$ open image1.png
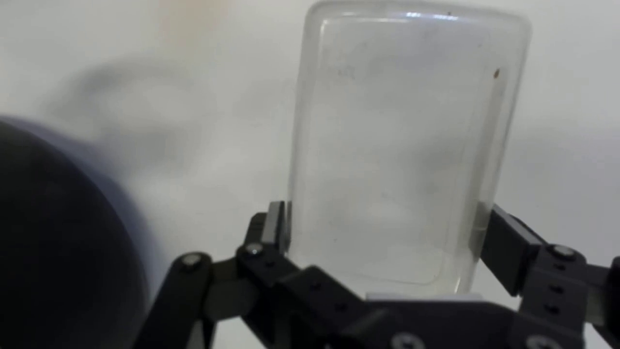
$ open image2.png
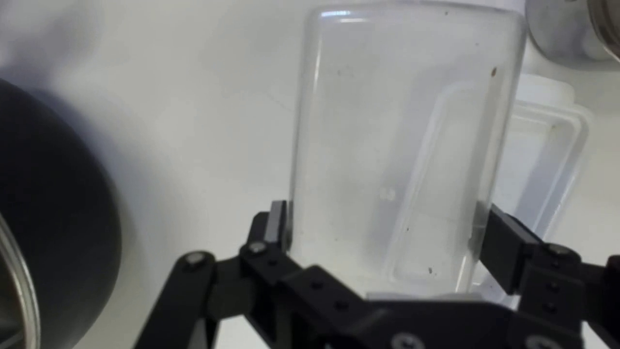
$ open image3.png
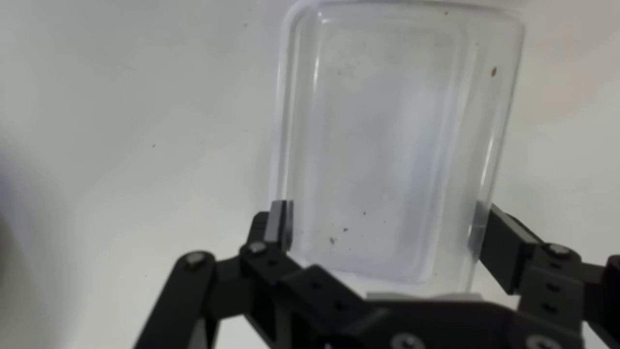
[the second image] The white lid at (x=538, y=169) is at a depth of 25.2 centimetres.
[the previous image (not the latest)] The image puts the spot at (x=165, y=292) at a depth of 9.6 centimetres.
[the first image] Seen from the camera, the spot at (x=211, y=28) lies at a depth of 19.8 centimetres.
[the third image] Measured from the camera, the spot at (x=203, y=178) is 23.4 centimetres away.
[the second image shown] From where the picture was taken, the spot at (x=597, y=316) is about 11.5 centimetres away.
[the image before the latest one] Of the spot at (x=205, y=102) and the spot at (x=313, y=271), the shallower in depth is the spot at (x=313, y=271).
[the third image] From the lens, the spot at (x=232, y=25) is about 20.8 centimetres away.
